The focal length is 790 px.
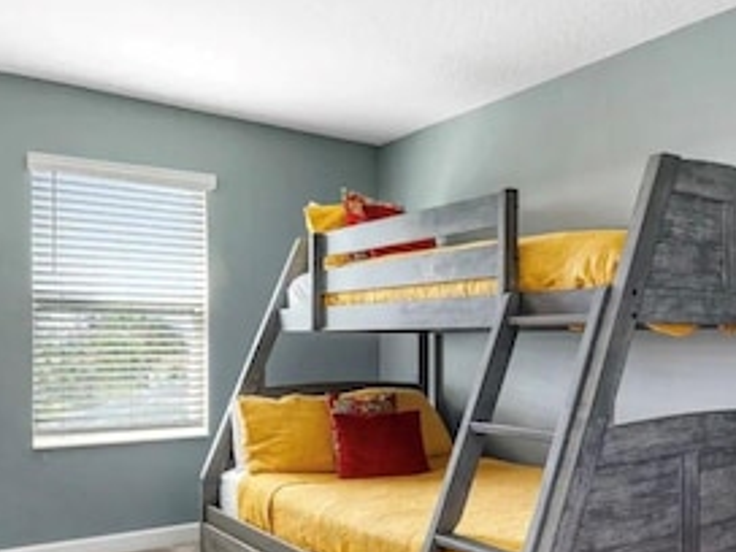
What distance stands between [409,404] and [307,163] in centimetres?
160

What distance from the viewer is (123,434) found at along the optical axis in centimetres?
390

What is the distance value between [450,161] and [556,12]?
1.38 meters

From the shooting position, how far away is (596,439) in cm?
205

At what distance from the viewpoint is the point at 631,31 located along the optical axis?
332cm

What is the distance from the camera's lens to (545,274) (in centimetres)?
245

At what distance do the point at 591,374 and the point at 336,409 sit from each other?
1714mm

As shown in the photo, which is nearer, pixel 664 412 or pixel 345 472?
pixel 664 412

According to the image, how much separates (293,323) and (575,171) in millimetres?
1463

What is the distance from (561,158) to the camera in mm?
3788

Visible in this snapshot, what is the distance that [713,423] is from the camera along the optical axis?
238cm

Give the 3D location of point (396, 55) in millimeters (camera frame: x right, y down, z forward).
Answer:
(113, -941, 3540)

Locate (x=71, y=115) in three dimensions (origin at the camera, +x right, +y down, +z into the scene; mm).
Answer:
(-1459, -777, 3871)

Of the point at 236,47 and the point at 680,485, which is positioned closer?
the point at 680,485

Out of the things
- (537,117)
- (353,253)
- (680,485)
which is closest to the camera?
(680,485)

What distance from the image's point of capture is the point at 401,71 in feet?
12.2

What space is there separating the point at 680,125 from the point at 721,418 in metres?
1.36

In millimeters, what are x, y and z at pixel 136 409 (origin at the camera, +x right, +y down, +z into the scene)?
(-1209, 702, 3972)

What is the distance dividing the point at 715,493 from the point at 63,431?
2.90 meters

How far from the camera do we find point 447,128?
4.49 m

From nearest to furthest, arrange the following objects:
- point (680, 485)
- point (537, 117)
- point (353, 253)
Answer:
point (680, 485)
point (353, 253)
point (537, 117)

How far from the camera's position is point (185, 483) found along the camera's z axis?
4.06m

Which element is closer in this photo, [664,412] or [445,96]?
[664,412]
